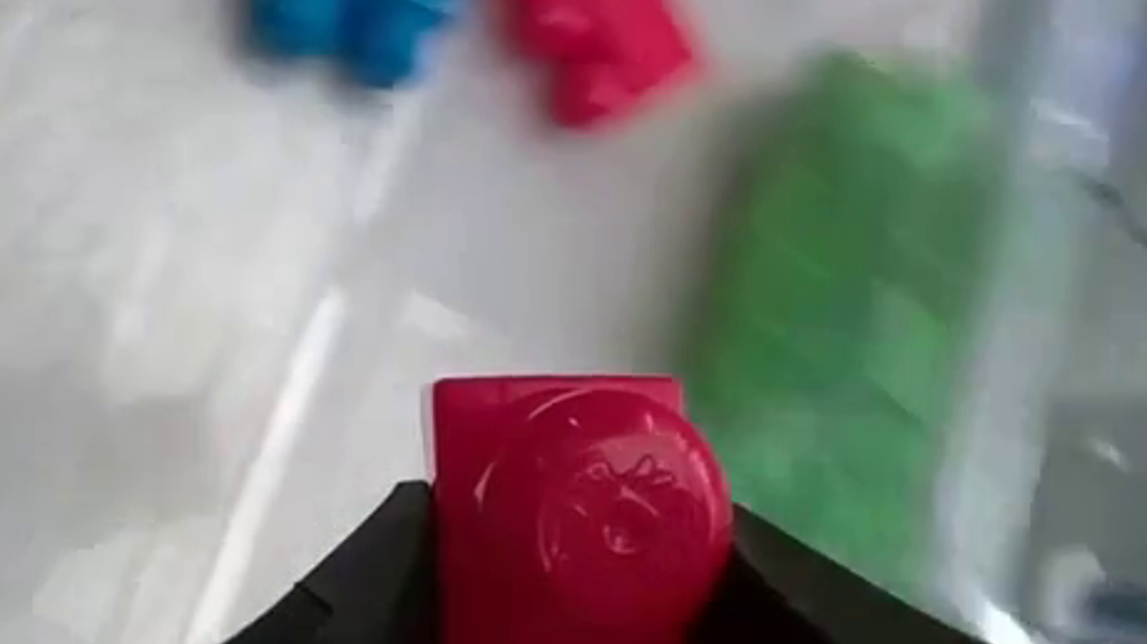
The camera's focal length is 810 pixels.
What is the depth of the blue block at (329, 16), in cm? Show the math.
True span ~ 6.4 cm
Edges: (252, 16), (449, 16)
Apparent span = 449 - 252 = 197 px
Depth = focal length * true span / apparent span = 810 * 6.4 / 197 = 26.3 cm
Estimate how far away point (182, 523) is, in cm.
25.1
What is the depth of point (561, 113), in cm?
31.4
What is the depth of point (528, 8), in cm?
29.4
